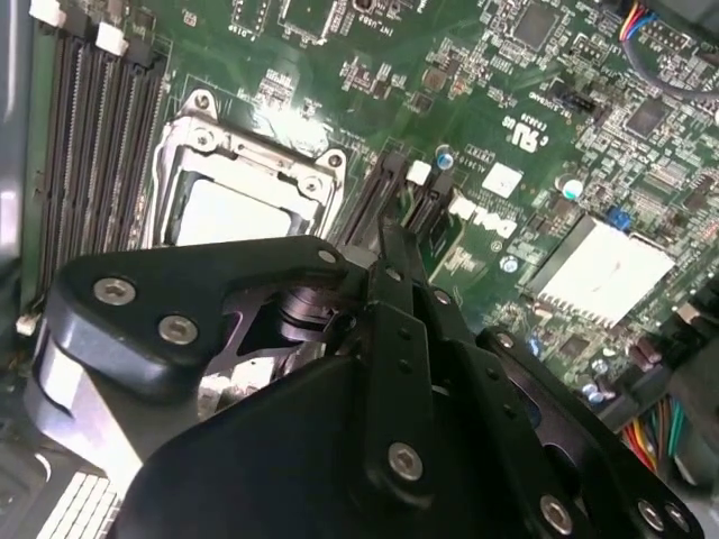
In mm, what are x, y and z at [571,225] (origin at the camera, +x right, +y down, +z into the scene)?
(94, -18, 196)

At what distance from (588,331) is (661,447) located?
2.51 inches

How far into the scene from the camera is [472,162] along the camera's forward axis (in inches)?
7.17

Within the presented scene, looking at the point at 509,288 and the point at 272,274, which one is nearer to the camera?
the point at 272,274

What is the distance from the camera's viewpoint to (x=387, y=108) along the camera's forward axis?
0.171 metres

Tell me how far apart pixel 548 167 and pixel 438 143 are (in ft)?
0.155

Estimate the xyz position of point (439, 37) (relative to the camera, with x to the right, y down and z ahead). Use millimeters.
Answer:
(29, -82, 158)

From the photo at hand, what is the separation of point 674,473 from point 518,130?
17.7 cm

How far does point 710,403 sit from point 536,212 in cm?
11.1

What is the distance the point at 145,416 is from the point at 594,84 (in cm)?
18.0

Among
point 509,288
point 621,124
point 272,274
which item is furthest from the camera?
point 509,288

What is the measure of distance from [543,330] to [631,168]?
3.50 inches

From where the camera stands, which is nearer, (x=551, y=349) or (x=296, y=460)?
(x=296, y=460)

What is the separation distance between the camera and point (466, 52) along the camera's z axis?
0.525 ft

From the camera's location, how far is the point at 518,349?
12.3 cm

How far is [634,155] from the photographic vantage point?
179 mm

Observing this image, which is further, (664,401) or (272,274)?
(664,401)

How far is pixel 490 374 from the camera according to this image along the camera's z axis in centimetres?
9.8

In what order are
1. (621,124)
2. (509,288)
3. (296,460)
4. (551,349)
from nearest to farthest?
(296,460), (621,124), (509,288), (551,349)

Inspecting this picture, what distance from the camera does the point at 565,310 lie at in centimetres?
22.2

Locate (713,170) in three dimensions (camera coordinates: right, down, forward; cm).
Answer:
(14.6, -4.0, 18.1)

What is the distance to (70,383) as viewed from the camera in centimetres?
7.3

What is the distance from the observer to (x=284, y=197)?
0.608 feet
